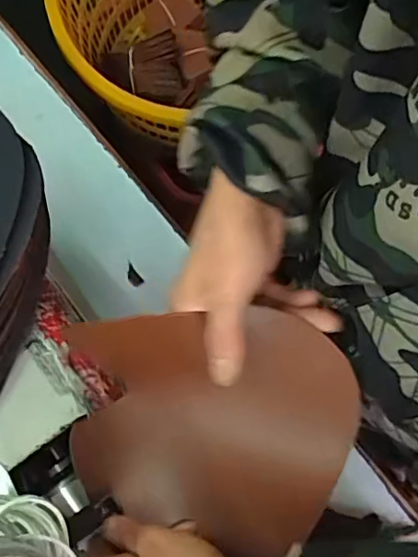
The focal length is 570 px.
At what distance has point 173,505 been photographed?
1.175 ft

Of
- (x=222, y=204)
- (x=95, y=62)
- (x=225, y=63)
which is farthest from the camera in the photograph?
(x=95, y=62)

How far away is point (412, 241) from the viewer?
0.296 m

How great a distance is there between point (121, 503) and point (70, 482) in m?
0.038

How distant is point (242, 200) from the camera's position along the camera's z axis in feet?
1.107

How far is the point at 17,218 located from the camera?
1.233ft

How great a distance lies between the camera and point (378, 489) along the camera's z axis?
533mm

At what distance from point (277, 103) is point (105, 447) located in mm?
240

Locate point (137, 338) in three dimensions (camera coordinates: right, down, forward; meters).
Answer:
(-0.048, 0.039, 0.365)

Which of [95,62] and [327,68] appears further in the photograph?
[95,62]

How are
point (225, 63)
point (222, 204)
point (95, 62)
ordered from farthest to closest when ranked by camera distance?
point (95, 62) → point (225, 63) → point (222, 204)

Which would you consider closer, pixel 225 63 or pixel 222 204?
pixel 222 204

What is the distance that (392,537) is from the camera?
52.3 centimetres

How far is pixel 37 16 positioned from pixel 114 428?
5.618 ft

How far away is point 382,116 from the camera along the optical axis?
0.340 m

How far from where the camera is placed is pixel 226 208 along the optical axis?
0.343 metres

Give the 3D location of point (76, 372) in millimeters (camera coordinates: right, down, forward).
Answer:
(-95, 67, 391)

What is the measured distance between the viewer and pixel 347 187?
1.095 ft

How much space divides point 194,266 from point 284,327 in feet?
0.219

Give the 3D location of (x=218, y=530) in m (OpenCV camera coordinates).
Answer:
(0.004, 0.158, 0.354)

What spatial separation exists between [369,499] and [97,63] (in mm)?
833

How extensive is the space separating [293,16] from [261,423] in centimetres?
24.6
